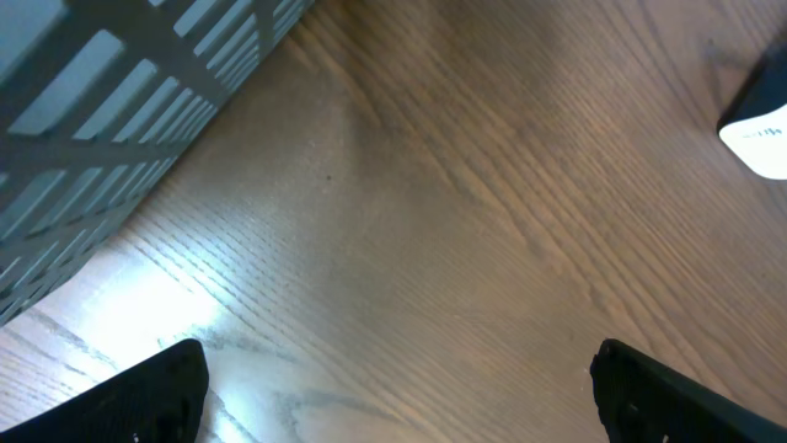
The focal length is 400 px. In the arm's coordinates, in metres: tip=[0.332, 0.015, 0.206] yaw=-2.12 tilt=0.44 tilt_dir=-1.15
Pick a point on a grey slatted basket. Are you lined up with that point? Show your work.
Grey slatted basket: pixel (124, 69)
Spot straight below the gripper: (322, 239)
Error right in the picture ≈ -0.067 m
Error up in the picture ≈ 0.074 m
Picture right, in the arm's axes = (cos(yaw), sin(yaw)) = (cos(-2.12), sin(-2.12)) = (-0.522, -0.853)
Picture up, in the arm's axes = (-sin(yaw), cos(yaw)) = (0.853, -0.522)
Move = error right × picture right + error up × picture up = -0.067 × (-0.522, -0.853) + 0.074 × (0.853, -0.522) = (0.098, 0.019) m
New position = tip + move = (0.332, 0.015) + (0.098, 0.019) = (0.430, 0.034) m
Length of the move = √(0.098² + 0.019²) = 0.100 m
Lined up (within 0.02 m)? 0.100 ≥ 0.02, so no
